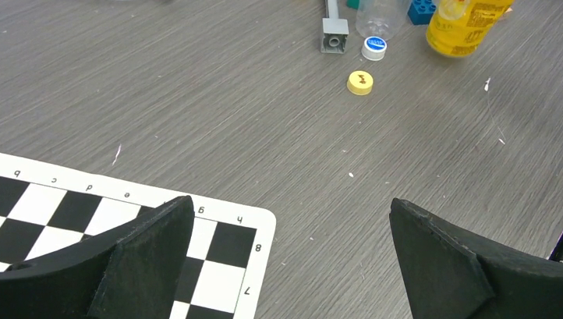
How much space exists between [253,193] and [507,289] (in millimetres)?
275

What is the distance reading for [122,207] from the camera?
1.042 ft

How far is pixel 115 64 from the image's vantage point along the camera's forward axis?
1.363ft

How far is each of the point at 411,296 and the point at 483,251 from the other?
4.8cm

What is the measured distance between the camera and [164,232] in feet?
0.391

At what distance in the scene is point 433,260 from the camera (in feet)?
0.332

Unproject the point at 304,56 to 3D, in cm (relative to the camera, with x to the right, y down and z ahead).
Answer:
(3.0, -13.2, 43.3)

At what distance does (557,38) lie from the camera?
1.549 feet

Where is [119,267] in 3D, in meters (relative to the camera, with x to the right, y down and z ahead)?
(-0.042, 0.028, 0.090)

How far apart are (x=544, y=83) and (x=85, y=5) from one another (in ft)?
2.045

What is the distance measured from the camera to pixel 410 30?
0.468 m

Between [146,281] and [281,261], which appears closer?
[146,281]

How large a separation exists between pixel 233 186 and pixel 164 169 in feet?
0.235

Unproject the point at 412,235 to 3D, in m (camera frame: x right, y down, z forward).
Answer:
(0.048, 0.028, 0.121)

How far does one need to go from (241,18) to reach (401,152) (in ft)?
0.936

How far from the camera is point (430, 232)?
0.340 ft

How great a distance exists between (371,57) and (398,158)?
0.151 meters

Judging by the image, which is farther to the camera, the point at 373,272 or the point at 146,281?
the point at 373,272

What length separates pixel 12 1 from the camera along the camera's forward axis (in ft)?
1.540

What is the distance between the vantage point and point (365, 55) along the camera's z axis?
0.434 m

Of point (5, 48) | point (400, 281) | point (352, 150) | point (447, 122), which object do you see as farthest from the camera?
point (5, 48)

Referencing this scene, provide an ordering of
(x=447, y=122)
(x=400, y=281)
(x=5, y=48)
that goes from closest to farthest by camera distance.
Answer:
(x=400, y=281), (x=447, y=122), (x=5, y=48)

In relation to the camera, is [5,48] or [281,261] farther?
[5,48]
